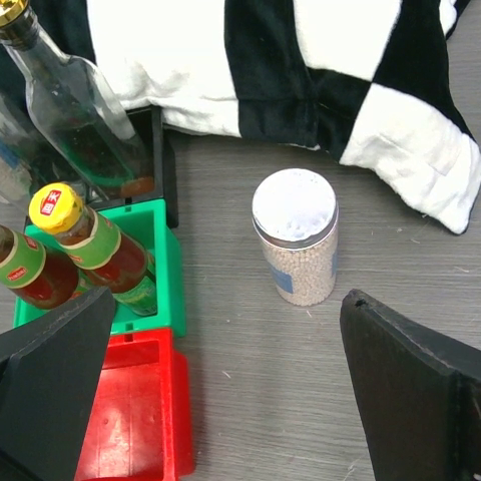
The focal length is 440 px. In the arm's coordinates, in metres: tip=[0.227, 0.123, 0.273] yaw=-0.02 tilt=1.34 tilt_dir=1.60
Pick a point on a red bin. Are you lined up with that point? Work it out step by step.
Red bin: pixel (137, 443)
Spot straight below the gripper: (289, 395)
Gap right in the picture ≈ -0.138 m
Gap up in the picture ≈ -0.038 m
Picture right, in the arm's axes = (cos(yaw), sin(yaw)) = (cos(-0.02), sin(-0.02)) = (1.000, -0.020)
Picture up, in the arm's axes = (-sin(yaw), cos(yaw)) = (0.020, 1.000)
Move = gap right · picture right + gap up · picture up = -0.138 · (1.000, -0.020) + (-0.038) · (0.020, 1.000) = (-0.139, -0.035) m
New position = tip + move = (0.227, 0.123) + (-0.139, -0.035) = (0.088, 0.088) m
Distance to move = √((-0.139)² + (-0.035)²) = 0.143 m
Lined up (within 0.02 m)? 0.143 ≥ 0.02, so no
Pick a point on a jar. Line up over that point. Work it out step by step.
Jar: pixel (294, 204)
Spot straight below the gripper: (289, 395)
Gap right in the picture ≈ 0.023 m
Gap up in the picture ≈ 0.102 m
Picture right, in the arm's axes = (cos(yaw), sin(yaw)) = (cos(-0.02), sin(-0.02)) = (1.000, -0.020)
Picture up, in the arm's axes = (-sin(yaw), cos(yaw)) = (0.020, 1.000)
Move = gap right · picture right + gap up · picture up = 0.023 · (1.000, -0.020) + 0.102 · (0.020, 1.000) = (0.025, 0.102) m
New position = tip + move = (0.227, 0.123) + (0.025, 0.102) = (0.252, 0.225) m
Distance to move = √(0.025² + 0.102²) = 0.105 m
Already lined up (within 0.02 m)? 0.105 ≥ 0.02, so no
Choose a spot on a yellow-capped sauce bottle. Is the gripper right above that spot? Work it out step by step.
Yellow-capped sauce bottle: pixel (107, 255)
Spot straight below the gripper: (289, 395)
Gap right in the picture ≈ -0.116 m
Gap up in the picture ≈ 0.086 m
Picture right, in the arm's axes = (cos(yaw), sin(yaw)) = (cos(-0.02), sin(-0.02)) = (1.000, -0.020)
Picture up, in the arm's axes = (-sin(yaw), cos(yaw)) = (0.020, 1.000)
Move = gap right · picture right + gap up · picture up = -0.116 · (1.000, -0.020) + 0.086 · (0.020, 1.000) = (-0.114, 0.088) m
New position = tip + move = (0.227, 0.123) + (-0.114, 0.088) = (0.113, 0.211) m
Distance to move = √((-0.114)² + 0.088²) = 0.144 m
Lined up (within 0.02 m)? 0.144 ≥ 0.02, so no
